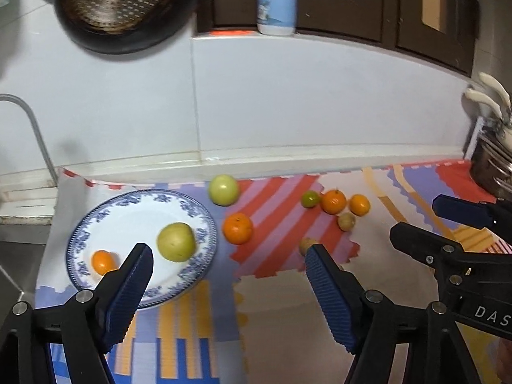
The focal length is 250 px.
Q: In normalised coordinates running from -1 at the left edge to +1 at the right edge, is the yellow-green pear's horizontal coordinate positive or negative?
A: negative
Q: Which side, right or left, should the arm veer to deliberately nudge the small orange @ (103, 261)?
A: left
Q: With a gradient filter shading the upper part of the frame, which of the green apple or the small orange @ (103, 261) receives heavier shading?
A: the green apple
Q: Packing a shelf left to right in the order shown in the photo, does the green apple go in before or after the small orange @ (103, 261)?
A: after
